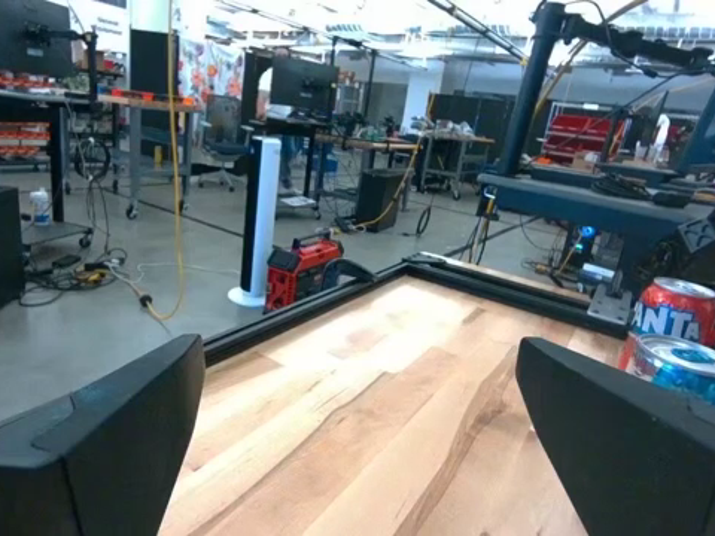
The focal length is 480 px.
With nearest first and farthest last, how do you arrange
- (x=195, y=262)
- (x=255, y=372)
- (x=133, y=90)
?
(x=255, y=372) → (x=195, y=262) → (x=133, y=90)

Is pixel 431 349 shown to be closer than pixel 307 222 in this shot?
Yes

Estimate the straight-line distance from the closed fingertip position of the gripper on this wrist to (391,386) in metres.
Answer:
0.388

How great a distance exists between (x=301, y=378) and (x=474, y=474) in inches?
7.07

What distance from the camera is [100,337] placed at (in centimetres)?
202.0

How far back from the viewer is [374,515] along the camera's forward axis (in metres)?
0.325

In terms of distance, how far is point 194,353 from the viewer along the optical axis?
0.317ft

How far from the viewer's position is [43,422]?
0.061m

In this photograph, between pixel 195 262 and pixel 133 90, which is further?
pixel 133 90

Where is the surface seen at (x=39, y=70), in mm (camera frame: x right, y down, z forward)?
(-1726, -1073, 2475)

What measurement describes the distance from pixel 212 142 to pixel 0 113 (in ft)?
6.897

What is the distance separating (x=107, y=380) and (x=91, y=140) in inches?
153.83

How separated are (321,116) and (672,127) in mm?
2451

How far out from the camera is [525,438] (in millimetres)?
435

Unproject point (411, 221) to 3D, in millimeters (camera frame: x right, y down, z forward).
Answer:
(527, -463, 4848)

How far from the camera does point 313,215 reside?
14.854 ft

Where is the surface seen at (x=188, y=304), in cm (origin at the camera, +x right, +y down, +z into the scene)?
(-89.0, 19.2, 247.1)

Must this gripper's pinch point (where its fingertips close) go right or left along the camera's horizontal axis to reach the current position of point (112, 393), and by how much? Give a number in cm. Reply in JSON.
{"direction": "left", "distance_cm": 3.9}

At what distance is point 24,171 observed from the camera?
3.737 m

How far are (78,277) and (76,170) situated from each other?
5.089 feet

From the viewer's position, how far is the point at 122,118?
361.2 cm

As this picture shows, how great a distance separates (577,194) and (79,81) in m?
3.085

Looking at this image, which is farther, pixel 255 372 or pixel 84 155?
pixel 84 155

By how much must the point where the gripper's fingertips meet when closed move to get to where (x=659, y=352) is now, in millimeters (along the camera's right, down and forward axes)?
(182, 31, 197)

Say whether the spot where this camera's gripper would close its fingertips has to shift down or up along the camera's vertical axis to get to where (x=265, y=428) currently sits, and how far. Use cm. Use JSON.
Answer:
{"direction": "down", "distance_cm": 11.2}

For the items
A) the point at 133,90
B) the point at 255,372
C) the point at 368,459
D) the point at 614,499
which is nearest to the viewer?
the point at 614,499

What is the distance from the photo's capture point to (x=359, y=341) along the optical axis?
56.8 cm
